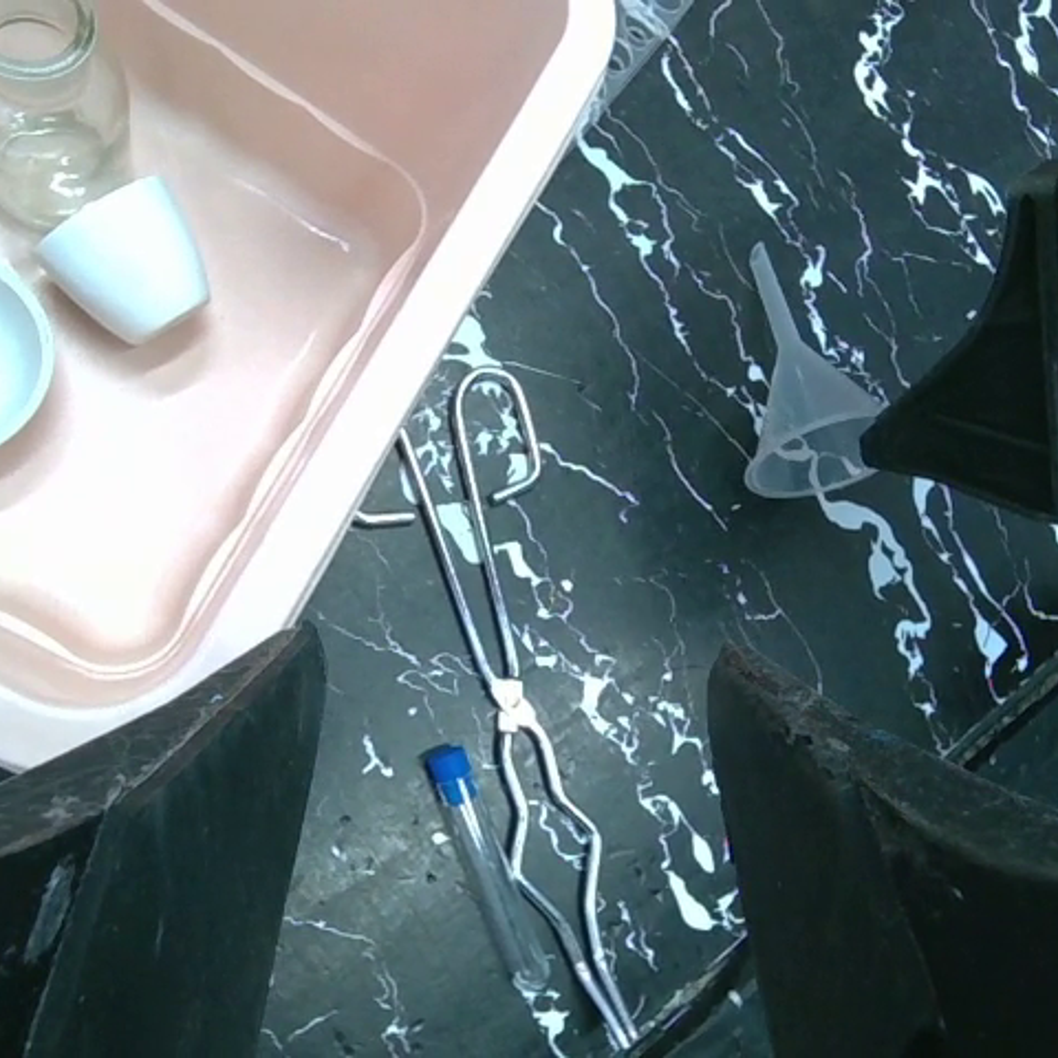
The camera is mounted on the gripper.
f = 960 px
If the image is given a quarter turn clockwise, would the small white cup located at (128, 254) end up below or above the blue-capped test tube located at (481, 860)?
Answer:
above
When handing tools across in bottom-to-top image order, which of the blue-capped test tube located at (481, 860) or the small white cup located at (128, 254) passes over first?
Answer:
the blue-capped test tube
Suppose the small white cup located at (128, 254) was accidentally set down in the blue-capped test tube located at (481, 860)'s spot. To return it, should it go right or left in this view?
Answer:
left
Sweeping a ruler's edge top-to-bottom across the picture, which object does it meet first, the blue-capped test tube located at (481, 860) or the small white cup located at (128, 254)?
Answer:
the small white cup
